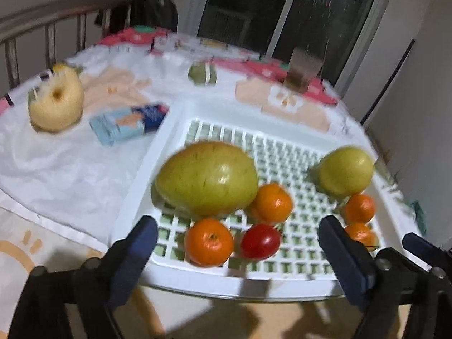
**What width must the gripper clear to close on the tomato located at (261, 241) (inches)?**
About 1.3 inches

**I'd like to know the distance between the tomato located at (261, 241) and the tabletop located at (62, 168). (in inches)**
About 7.9 inches

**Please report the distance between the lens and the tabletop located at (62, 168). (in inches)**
About 6.7 inches

